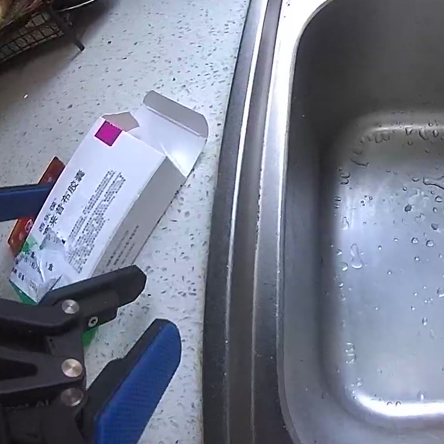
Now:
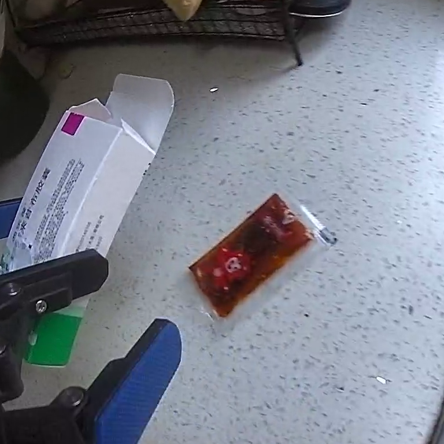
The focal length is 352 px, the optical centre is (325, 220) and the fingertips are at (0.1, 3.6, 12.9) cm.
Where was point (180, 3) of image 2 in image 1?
out of view
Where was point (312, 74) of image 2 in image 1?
[90, 52]
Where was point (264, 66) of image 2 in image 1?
[58, 62]
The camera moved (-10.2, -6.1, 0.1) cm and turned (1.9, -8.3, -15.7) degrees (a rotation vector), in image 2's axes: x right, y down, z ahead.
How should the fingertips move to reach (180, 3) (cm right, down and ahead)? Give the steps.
In image 1: out of view, so can't triangulate
Estimated depth ~ 18.7 cm
Right of the camera ~ -9.6 cm
Down from the camera ~ -14.4 cm
From the fingertips = (right, down, depth) - fingertips = (-9.6, -14.4, 18.7) - (0.1, 3.6, 12.9) = (-9.7, -18.0, 5.8) cm
Would the fingertips close on that exact spot? no
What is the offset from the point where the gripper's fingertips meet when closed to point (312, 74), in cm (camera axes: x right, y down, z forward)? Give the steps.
In image 1: (90, 52)
Lens distortion: too large to triangulate
Estimated depth ~ 23.0 cm
Right of the camera ~ -0.9 cm
Down from the camera ~ -10.2 cm
From the fingertips = (right, down, depth) - fingertips = (-0.9, -10.2, 23.0) - (0.1, 3.6, 12.9) = (-1.0, -13.8, 10.1) cm
Would the fingertips close on that exact spot? no
